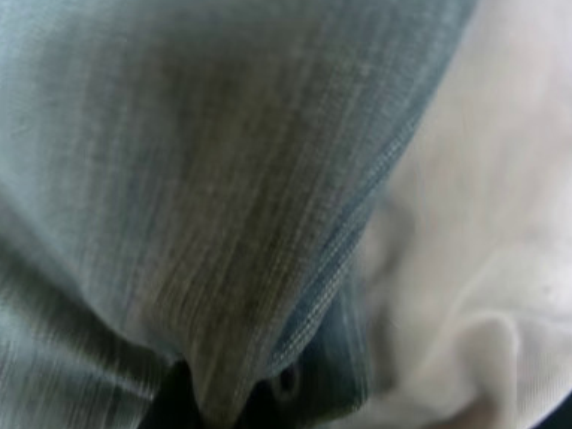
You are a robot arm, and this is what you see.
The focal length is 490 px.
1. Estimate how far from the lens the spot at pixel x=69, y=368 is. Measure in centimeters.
9.8 cm
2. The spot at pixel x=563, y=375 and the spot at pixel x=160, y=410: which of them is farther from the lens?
the spot at pixel x=563, y=375
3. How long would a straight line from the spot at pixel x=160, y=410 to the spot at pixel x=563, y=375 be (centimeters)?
8.1 cm
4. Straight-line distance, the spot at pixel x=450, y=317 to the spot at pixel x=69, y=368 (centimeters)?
7.8 cm
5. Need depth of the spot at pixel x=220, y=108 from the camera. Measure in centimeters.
9.8 cm
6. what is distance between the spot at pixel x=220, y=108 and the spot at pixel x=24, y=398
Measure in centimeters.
7.5 cm
